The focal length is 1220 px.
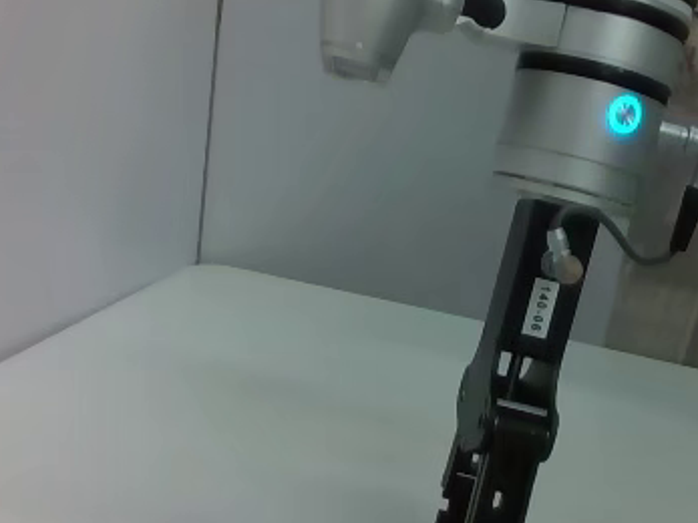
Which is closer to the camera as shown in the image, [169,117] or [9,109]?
[9,109]

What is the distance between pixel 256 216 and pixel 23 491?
1.245ft

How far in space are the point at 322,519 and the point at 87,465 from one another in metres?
0.116

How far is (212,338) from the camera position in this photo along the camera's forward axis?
29.94 inches

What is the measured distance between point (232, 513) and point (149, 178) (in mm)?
315

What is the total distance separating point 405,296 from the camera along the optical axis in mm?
912

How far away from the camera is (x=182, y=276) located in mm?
871

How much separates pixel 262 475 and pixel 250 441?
0.038m

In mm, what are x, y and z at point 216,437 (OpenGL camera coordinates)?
(-68, -90, -626)

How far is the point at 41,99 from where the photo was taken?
67.4 centimetres

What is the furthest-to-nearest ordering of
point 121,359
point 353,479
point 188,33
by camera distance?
point 188,33 → point 121,359 → point 353,479

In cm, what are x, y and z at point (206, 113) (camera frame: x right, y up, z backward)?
(-9.8, 10.2, -86.6)

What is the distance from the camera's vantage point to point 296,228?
2.952 ft

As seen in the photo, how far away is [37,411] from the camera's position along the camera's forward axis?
25.00 inches

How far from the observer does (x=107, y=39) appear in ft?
2.380

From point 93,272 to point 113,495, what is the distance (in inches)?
9.34

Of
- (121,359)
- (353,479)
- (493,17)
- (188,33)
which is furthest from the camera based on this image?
(188,33)

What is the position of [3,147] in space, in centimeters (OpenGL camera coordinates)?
(-17.8, 5.8, -65.2)

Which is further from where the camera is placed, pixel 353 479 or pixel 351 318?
pixel 351 318

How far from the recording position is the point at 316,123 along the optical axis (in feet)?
2.872

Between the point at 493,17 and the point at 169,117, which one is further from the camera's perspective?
the point at 169,117

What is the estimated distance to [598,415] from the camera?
0.710 metres

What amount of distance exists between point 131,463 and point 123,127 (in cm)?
25.0
